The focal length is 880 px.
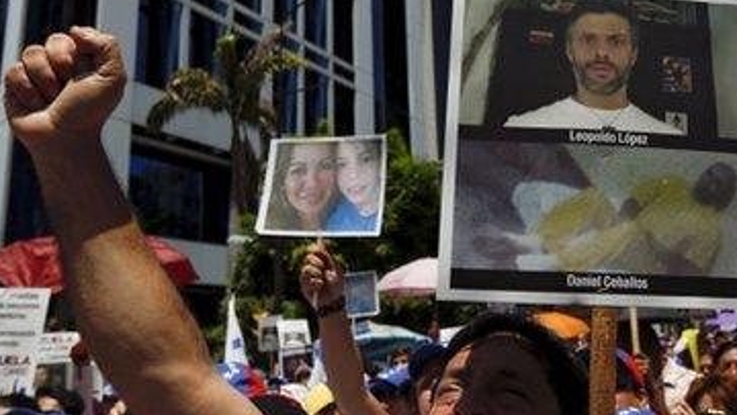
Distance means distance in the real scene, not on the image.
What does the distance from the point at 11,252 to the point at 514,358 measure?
1309cm

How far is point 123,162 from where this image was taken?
27912mm

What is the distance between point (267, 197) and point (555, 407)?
2673 millimetres

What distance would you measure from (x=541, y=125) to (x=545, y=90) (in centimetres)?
11

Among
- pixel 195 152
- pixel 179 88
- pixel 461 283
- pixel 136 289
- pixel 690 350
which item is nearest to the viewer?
pixel 136 289

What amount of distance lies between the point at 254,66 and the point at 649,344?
1704cm

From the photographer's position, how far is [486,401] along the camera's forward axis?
1.98 meters

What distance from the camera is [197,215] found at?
3176 centimetres

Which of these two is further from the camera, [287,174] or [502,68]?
[287,174]

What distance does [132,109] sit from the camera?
93.1 feet

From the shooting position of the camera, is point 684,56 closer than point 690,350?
Yes

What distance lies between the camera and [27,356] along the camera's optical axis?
7411mm

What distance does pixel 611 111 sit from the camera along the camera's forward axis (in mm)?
2626

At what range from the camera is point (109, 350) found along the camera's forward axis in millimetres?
1489

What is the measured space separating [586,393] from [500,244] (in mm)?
522

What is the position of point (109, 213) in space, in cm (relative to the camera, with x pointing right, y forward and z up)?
(-44, 155, -1)

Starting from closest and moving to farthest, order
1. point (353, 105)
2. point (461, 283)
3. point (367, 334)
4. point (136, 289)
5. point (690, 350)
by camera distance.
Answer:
point (136, 289)
point (461, 283)
point (690, 350)
point (367, 334)
point (353, 105)

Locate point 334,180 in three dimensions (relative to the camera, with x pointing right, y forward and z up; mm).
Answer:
(-167, 4550, 137)

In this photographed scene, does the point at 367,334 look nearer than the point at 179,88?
Yes

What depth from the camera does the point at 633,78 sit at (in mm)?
2649

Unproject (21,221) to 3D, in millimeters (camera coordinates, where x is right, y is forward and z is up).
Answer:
(-9999, 26736, -400)

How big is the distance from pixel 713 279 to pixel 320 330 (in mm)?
1415

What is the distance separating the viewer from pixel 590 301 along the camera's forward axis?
8.21 ft
